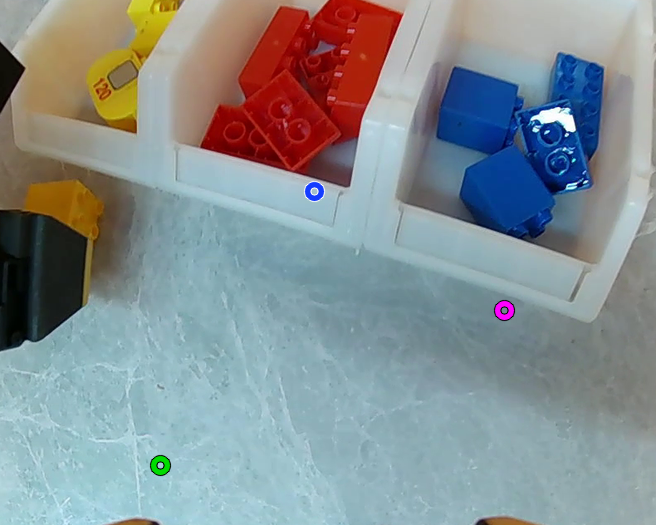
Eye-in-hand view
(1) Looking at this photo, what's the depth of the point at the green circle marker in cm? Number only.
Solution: 27.4
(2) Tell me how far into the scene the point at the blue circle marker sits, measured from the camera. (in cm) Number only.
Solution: 26.7
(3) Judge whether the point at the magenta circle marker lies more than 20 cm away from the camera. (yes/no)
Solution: yes
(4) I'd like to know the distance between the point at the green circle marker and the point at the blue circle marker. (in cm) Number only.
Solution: 16.4
